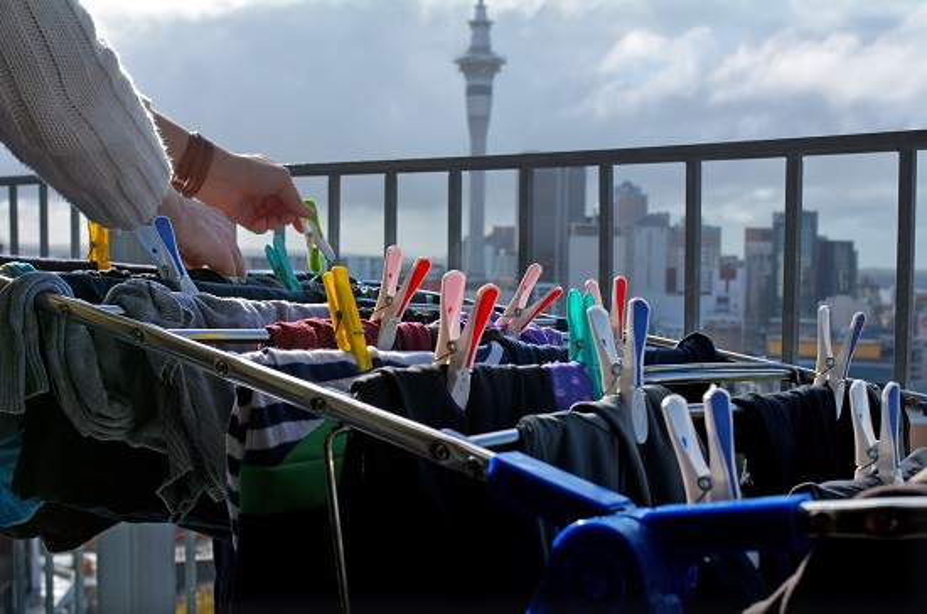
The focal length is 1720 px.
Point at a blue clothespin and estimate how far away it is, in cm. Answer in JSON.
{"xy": [717, 444], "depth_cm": 87.3}
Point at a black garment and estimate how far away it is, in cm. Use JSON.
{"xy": [100, 474], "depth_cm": 122.9}
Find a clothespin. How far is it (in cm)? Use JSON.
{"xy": [636, 365], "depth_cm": 102.1}
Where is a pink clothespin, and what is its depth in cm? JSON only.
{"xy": [459, 339], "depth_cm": 103.0}
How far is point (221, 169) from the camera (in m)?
1.550
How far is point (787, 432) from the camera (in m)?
1.103
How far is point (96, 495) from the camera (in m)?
1.233
